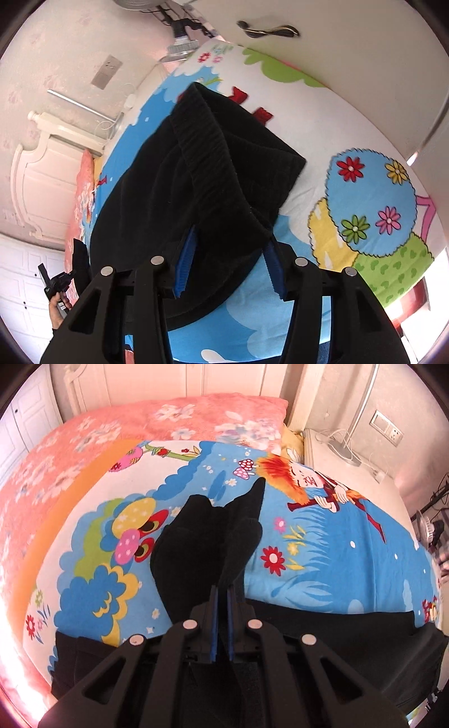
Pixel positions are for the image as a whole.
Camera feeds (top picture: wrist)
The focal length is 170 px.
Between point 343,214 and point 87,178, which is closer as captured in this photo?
point 343,214

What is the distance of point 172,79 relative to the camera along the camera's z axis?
1.199 feet

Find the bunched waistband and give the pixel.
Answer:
(207,156)

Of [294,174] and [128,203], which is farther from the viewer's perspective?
[128,203]

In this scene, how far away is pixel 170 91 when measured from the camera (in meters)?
0.344

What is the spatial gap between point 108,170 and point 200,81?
409mm

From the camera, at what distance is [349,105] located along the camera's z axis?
130mm

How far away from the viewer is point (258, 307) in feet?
0.438

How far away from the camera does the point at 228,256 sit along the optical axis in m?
0.126

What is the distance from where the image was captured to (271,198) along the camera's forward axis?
0.137 metres

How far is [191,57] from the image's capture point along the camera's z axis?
35.0cm

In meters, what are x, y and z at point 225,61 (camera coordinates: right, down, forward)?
(-0.001, -0.227, 0.259)

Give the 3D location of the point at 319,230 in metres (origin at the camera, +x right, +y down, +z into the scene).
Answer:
(0.078, 0.038, 0.126)

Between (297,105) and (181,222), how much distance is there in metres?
0.175

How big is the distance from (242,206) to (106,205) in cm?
27.8

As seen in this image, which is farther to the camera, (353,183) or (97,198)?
(97,198)

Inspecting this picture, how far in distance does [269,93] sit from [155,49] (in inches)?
30.23

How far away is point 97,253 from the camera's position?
25.7 centimetres
